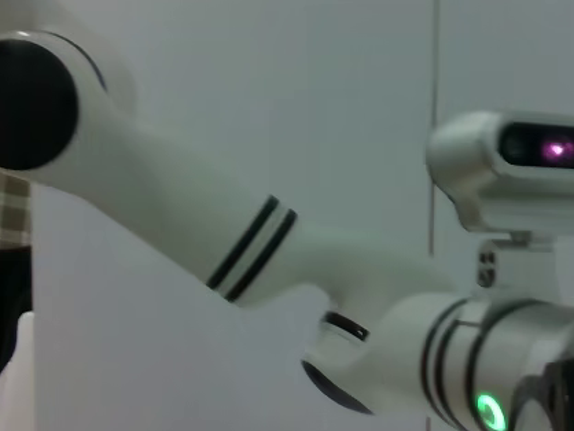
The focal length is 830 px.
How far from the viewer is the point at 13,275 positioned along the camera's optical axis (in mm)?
2222

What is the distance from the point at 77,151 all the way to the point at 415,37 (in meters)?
0.41

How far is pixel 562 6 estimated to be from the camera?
0.72m

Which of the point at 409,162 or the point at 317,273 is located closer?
the point at 317,273

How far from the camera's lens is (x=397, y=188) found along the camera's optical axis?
29.61 inches

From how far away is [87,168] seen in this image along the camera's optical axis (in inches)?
16.03

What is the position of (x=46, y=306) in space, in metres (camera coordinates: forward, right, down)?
(0.815, -0.228, 0.087)

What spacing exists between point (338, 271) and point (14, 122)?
0.18 metres

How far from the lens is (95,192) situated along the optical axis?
417 mm

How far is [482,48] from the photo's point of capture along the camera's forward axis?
728 millimetres

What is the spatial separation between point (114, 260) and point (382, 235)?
0.25 m

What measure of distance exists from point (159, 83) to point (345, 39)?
0.17 meters

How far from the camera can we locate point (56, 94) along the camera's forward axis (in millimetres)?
393

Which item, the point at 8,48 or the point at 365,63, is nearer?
the point at 8,48

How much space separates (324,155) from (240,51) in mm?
120

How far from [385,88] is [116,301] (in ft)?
1.06

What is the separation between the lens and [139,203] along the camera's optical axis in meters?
0.42

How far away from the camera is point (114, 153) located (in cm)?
40.9

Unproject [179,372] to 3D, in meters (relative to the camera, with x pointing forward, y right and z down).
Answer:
(0.801, -0.102, 0.149)

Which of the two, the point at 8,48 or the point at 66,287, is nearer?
the point at 8,48

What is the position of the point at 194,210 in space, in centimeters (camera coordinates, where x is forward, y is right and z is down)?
(42.2, -4.6, -0.2)
